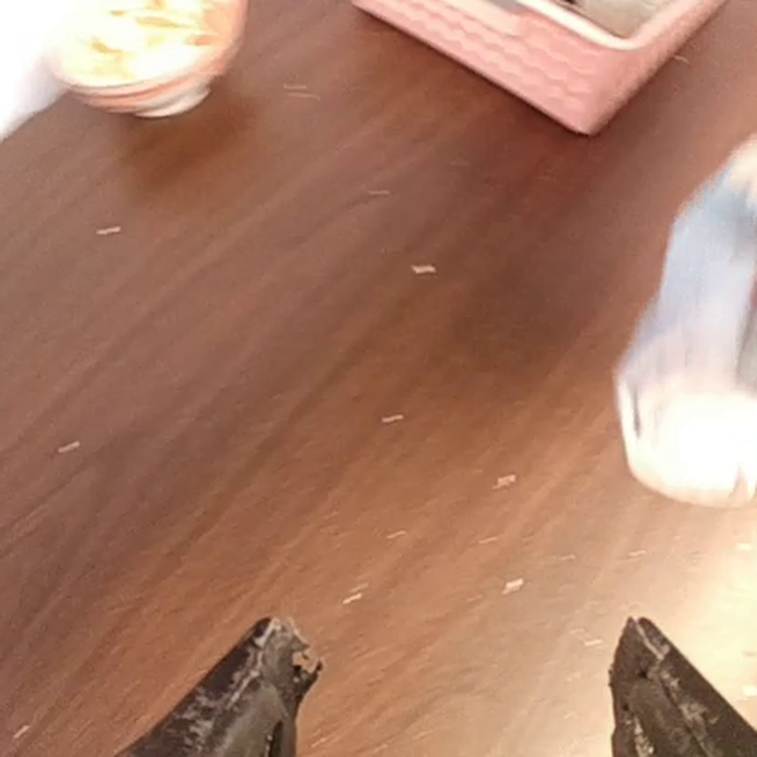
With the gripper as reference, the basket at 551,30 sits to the right.
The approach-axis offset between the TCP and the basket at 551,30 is 27.6 centimeters.
